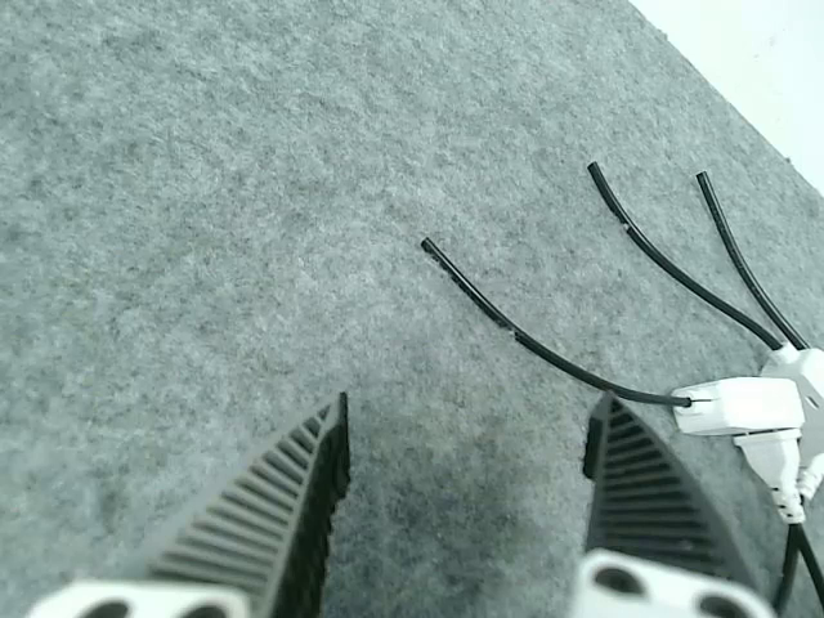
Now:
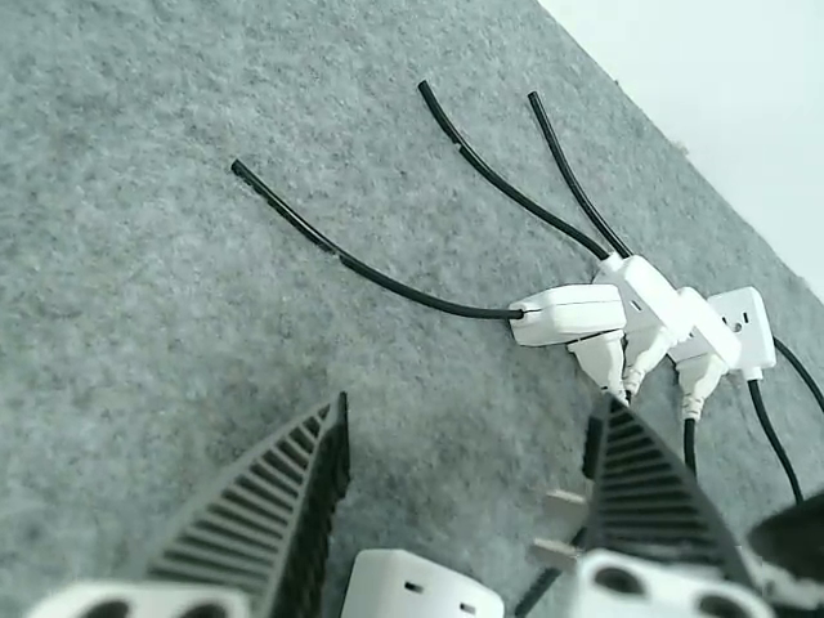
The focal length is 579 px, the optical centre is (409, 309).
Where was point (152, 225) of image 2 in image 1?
[354, 295]
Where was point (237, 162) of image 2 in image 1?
[427, 240]
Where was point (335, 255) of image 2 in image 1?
[510, 331]
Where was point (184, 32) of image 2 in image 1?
[388, 122]
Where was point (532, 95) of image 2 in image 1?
[701, 175]
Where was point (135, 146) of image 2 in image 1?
[345, 224]
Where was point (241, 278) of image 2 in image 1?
[424, 348]
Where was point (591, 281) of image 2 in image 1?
[760, 370]
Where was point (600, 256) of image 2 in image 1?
[772, 346]
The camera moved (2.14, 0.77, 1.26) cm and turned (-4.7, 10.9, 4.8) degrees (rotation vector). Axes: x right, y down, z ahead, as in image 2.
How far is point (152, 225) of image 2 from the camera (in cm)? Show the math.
In image 1: (354, 295)
Lens distortion: small
Corrected for the turn = (354, 295) rotated by (4.7, -10.9, -4.8) degrees = (236, 255)
Shift in x = 236 − 152 = 84 px
Pixels from centre = 236 − 409 = -173 px
Depth = (focal length × move right − pixels from centre × move ahead) ÷ shift = (579 × 2.14 − (-173) × 1.26) ÷ 84 = (1239.06 − (-217.98)) ÷ 84 = 1457.04 ÷ 84 = 17.3 cm
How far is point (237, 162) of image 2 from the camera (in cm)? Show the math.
In image 1: (427, 240)
Lens distortion: small
Corrected for the turn = (427, 240) rotated by (4.7, -10.9, -4.8) degrees = (308, 193)
Shift in x = 308 − 237 = 71 px
Pixels from centre = 308 − 409 = -101 px
Depth = (focal length × move right − pixels from centre × move ahead) ÷ shift = (579 × 2.14 − (-101) × 1.26) ÷ 71 = (1239.06 − (-127.26)) ÷ 71 = 1366.32 ÷ 71 = 19.2 cm
